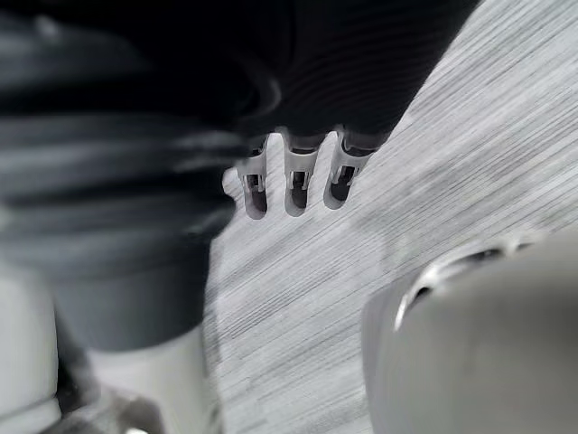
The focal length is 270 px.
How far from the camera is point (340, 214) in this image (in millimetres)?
558

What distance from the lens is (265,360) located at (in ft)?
2.006

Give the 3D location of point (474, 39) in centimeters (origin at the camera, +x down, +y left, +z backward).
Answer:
(-34.1, -34.7, -47.7)

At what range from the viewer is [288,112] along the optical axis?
5.5 centimetres

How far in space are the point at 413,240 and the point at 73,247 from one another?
1.706ft

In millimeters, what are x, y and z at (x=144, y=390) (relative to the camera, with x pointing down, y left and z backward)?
(65, 56, -109)

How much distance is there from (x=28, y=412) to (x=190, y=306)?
900 millimetres

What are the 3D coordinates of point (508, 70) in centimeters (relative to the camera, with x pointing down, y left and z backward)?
(-26.7, -38.6, -44.8)

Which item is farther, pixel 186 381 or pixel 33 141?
pixel 186 381

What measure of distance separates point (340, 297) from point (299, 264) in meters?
0.111

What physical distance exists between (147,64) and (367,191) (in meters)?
0.535

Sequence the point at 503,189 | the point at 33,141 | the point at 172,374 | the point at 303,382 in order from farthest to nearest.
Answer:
the point at 303,382
the point at 503,189
the point at 172,374
the point at 33,141

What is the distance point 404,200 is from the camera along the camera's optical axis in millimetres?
503

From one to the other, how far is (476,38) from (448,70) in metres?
0.069

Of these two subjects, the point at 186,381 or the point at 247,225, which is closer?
the point at 186,381

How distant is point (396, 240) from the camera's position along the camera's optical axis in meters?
0.502

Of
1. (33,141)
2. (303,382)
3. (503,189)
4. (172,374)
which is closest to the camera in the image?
(33,141)

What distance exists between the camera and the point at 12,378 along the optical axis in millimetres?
600

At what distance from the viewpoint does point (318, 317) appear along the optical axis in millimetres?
562

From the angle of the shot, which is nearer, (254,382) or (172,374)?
(172,374)

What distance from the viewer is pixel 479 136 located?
1.510ft

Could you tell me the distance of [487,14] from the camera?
1.533 feet

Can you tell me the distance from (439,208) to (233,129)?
0.517 meters
